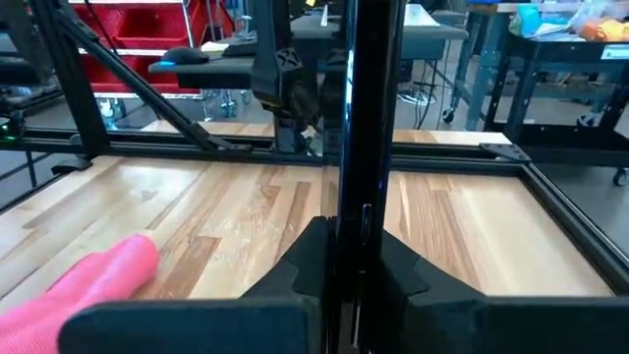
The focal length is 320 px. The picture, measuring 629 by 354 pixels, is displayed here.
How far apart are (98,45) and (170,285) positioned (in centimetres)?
41.0

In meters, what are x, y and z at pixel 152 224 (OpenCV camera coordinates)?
(-0.205, 0.061, 0.410)

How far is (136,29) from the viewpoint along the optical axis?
259.5 cm

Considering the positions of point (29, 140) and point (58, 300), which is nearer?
point (58, 300)

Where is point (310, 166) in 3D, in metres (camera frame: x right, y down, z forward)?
(-0.003, -0.017, 0.542)

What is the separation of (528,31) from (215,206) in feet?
6.90

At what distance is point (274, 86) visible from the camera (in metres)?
0.45

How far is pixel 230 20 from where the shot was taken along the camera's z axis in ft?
10.32

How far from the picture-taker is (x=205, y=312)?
34mm

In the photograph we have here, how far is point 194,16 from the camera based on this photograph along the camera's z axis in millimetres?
2437

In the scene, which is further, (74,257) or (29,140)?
(29,140)

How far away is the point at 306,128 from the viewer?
1.720ft

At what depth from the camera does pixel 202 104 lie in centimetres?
265.1

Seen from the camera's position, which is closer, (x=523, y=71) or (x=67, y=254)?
(x=67, y=254)

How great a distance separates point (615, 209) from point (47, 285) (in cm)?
255.9

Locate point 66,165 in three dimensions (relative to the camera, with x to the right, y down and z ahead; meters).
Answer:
(-0.419, -0.019, 0.541)

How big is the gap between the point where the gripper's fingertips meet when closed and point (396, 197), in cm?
36.8

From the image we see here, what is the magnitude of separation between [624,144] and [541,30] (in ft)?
3.24

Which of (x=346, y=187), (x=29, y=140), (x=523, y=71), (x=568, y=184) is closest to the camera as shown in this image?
(x=346, y=187)

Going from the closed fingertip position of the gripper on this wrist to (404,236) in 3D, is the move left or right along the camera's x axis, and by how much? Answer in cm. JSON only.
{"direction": "right", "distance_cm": 10.1}

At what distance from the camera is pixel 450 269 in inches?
13.28

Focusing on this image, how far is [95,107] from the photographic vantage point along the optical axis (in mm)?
558

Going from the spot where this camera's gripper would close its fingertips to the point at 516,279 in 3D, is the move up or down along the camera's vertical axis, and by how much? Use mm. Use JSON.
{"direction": "down", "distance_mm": 87}

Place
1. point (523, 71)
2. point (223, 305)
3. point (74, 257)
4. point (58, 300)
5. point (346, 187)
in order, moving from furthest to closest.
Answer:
point (523, 71), point (74, 257), point (58, 300), point (346, 187), point (223, 305)

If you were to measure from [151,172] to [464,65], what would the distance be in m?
2.99

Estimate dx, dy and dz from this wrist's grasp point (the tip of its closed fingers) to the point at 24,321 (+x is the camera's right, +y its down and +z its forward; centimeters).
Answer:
(-23.8, 9.5, 14.2)

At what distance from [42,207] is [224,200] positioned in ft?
0.83
